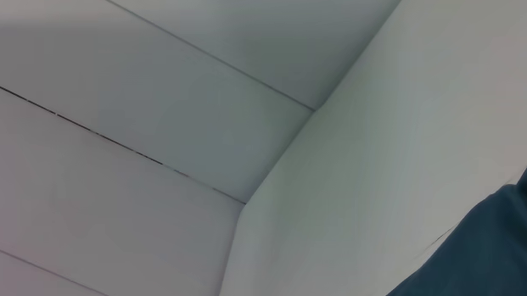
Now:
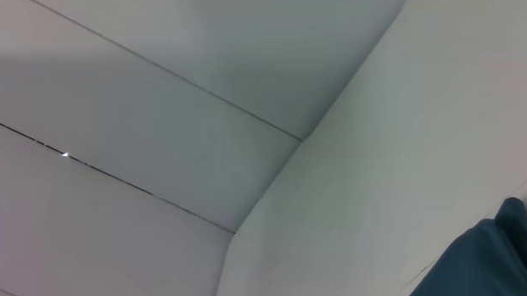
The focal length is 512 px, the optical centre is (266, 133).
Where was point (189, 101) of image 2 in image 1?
[200, 69]
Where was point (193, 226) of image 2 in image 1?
[204, 196]
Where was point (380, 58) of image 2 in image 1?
[397, 25]
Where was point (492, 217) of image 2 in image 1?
[515, 183]
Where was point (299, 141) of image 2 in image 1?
[311, 111]
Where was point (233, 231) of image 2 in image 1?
[244, 202]
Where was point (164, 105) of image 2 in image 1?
[174, 73]
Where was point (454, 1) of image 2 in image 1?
out of view
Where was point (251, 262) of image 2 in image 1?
[261, 232]
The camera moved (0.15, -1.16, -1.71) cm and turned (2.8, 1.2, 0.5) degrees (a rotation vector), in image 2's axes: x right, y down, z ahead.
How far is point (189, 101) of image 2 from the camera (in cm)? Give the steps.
Same point in image 1: (200, 69)
Lens distortion: small
With the camera's turn undone = (200, 69) rotated by (-2.8, -1.2, -0.5) degrees = (189, 95)
Shift in y = 95 - 101 = -6 px, too small to triangulate
Depth by eye ≈ 116.0 cm
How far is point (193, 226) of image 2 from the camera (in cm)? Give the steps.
Same point in image 1: (204, 196)
Lens distortion: small
With the camera's turn undone = (204, 196) rotated by (-2.8, -1.2, -0.5) degrees = (193, 222)
Shift in y = 222 - 226 = -4 px, too small to triangulate
Depth by eye ≈ 133.4 cm
